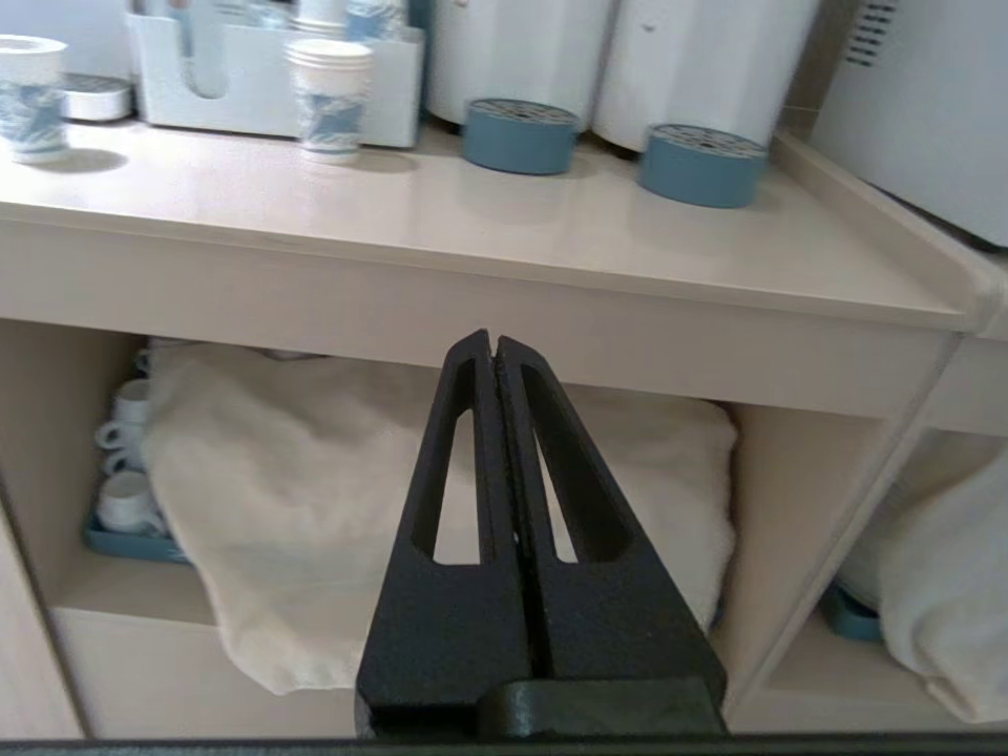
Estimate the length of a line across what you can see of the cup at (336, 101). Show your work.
Actual size ≈ 6.2 cm
Endpoints: (297, 101), (365, 101)
Size in the image = 365 - 297 = 68 px
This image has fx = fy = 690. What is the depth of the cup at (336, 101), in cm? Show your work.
Distance from the camera = focal length * actual size / size in the image = 690 * 6.2 / 68 = 62.9 cm
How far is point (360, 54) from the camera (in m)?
0.622
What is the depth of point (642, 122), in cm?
75.2
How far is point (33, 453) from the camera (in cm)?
72.6
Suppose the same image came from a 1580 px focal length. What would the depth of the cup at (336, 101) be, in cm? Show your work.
Distance from the camera = focal length * actual size / size in the image = 1580 * 6.2 / 68 = 144.1 cm
